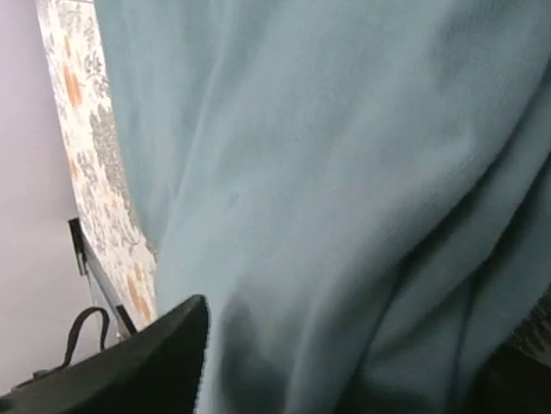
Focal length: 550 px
Relative to the camera, pixel [292, 143] sits at a depth of fourteen centimetres.
The z-distance from the camera to pixel [397, 39] is ten centimetres.
Relative to the camera, pixel [224, 77] sits at a depth of seventeen centimetres.
Between pixel [219, 110] and pixel [357, 15], the more distant from the lens is pixel [219, 110].
Seen from the camera, pixel [182, 152] lies further off than pixel [400, 350] by about thirteen centimetres.
